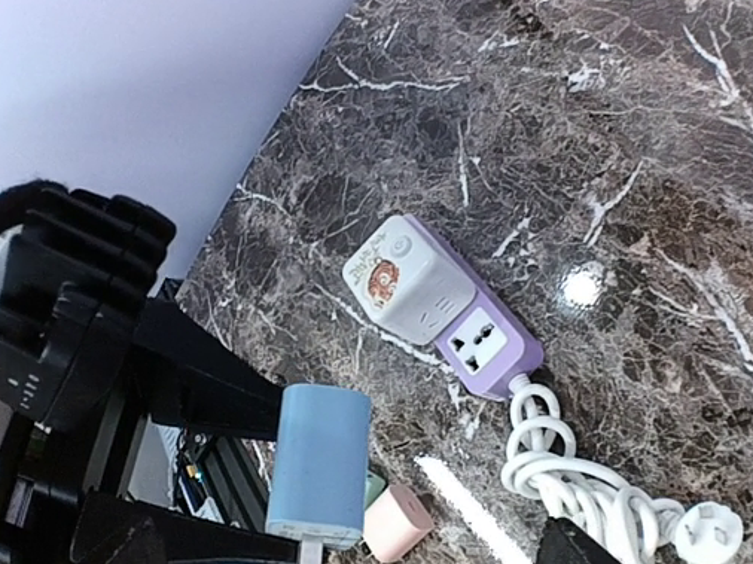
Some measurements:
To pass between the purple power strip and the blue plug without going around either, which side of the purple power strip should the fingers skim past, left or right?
Left.

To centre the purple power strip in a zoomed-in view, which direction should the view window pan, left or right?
Right.

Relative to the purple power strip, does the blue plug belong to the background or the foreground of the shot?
The foreground.

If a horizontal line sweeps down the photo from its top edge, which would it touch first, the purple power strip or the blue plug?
The purple power strip.

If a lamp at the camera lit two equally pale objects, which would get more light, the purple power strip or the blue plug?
The blue plug.

